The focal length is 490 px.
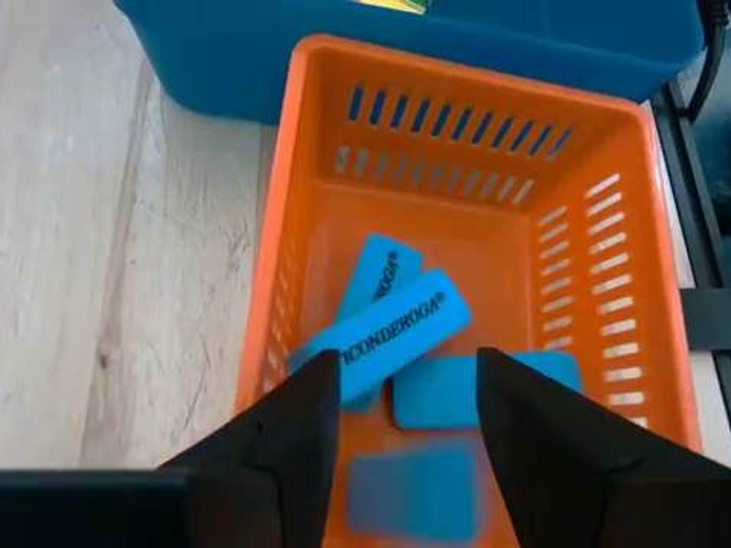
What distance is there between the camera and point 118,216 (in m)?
0.173

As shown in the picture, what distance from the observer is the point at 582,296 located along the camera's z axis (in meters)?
0.171

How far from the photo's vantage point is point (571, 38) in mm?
213

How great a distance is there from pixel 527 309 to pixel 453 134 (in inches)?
2.95

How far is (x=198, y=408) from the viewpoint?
15.8 centimetres

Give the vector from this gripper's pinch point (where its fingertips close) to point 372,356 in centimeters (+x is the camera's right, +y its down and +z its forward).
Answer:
(-0.7, 0.5, 4.2)

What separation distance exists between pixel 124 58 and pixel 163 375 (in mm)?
127

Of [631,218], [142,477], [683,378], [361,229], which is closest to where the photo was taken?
[142,477]

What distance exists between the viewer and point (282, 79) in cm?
16.6

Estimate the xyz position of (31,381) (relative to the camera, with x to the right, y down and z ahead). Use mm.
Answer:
(-103, 33, 149)

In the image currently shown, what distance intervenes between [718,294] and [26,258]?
25.7 centimetres

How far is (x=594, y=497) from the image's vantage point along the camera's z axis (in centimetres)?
6.1

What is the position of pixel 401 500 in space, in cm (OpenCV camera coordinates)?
(1.1, 7.1, 15.4)

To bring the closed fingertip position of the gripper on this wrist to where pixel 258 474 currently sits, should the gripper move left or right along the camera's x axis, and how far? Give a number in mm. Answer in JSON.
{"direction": "left", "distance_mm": 21}

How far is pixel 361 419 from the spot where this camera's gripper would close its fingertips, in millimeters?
64

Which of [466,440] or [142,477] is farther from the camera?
[466,440]

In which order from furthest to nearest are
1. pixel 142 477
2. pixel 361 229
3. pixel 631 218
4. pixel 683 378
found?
1. pixel 361 229
2. pixel 631 218
3. pixel 683 378
4. pixel 142 477

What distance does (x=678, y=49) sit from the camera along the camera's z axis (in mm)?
159

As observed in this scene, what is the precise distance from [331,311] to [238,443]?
11.3cm

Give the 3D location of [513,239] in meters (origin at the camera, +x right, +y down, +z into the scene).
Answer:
(0.061, -0.014, 0.204)

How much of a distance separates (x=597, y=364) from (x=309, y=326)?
96 mm

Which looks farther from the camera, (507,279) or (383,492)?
(507,279)

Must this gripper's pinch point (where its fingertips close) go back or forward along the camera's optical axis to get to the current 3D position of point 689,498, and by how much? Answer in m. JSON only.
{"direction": "back", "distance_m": 0.063}

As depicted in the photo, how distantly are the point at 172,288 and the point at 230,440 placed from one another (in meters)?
0.115

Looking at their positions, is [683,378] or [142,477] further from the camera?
[683,378]

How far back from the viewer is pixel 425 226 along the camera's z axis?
0.197m

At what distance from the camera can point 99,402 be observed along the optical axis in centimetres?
15.2
